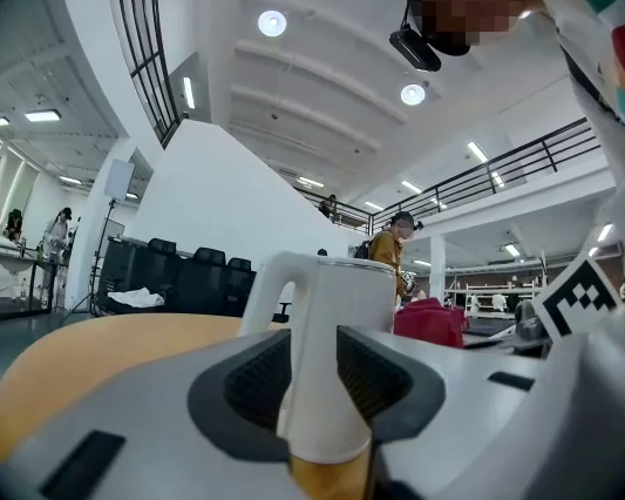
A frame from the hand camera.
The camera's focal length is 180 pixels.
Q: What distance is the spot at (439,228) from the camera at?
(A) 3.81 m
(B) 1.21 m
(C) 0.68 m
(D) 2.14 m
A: (A)
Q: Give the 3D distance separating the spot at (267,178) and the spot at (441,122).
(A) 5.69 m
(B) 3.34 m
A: (A)
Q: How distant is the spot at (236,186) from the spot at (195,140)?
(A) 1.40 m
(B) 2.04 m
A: (A)
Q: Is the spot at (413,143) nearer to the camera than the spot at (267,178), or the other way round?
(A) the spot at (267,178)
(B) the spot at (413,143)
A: (A)
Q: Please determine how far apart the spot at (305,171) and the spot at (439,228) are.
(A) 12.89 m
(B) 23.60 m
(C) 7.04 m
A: (C)
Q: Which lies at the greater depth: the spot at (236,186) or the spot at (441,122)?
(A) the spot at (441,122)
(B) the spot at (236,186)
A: (A)
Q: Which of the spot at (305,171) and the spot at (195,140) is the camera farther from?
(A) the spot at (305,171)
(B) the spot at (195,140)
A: (A)
